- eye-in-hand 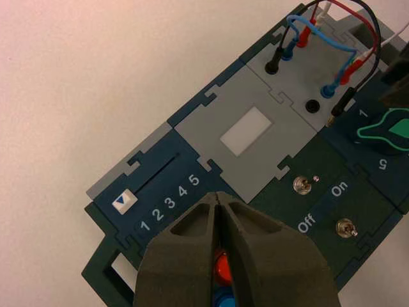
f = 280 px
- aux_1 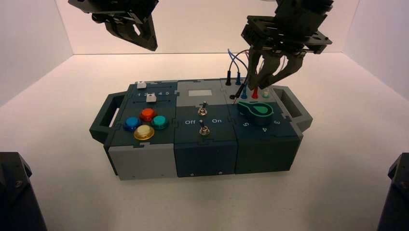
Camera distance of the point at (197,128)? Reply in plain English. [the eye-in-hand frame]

Roughly 270mm from the viewpoint.

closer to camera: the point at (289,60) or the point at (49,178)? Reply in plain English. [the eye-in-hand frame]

Looks like the point at (289,60).

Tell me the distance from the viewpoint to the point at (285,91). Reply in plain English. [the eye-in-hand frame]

The point at (285,91) sits about 283mm away.

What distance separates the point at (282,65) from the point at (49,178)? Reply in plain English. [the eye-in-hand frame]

I'd say 306mm.

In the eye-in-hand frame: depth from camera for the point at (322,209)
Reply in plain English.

Approximately 260mm.

